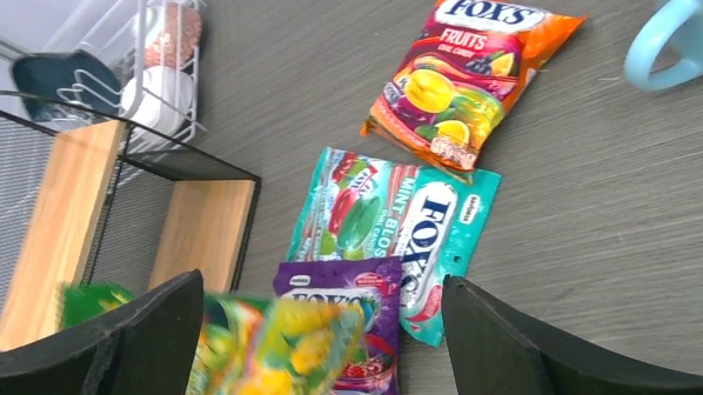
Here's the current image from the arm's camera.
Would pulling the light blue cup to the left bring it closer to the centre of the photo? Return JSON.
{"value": "yes"}
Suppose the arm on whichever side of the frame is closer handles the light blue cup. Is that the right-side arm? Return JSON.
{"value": "yes"}
